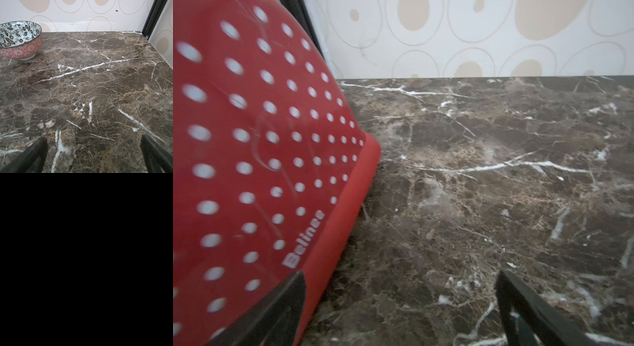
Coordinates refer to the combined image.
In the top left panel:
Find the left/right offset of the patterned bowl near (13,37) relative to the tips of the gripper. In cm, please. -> left: 22.1 centimetres
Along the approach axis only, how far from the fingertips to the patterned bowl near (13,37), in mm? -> 223 millimetres
